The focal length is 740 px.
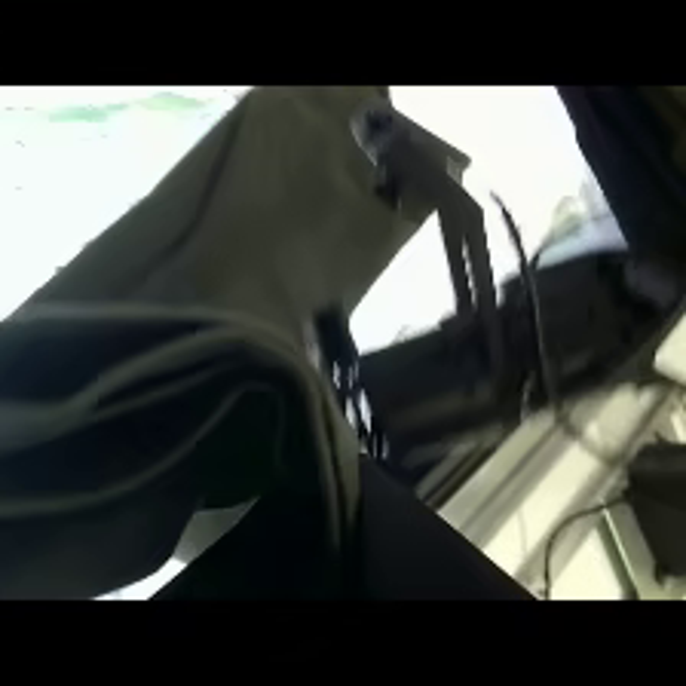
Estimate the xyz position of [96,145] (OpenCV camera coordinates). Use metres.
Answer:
(-0.140, -0.131, 0.461)

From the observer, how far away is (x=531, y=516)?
0.668 m

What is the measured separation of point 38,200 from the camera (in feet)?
1.428

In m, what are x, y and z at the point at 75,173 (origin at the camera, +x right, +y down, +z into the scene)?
(-0.150, -0.111, 0.450)

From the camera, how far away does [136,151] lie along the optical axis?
0.475 m

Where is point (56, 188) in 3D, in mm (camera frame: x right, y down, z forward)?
(-158, -100, 442)

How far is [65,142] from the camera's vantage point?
0.449 metres

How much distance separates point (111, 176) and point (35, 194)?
0.050 metres

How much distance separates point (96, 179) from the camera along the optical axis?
45.8 centimetres

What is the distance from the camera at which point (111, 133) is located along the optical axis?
0.468 metres

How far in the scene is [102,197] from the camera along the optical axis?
45.9 centimetres

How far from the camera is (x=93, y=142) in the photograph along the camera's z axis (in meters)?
0.459

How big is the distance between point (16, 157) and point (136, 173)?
0.239 ft

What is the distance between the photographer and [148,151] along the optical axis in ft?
1.574
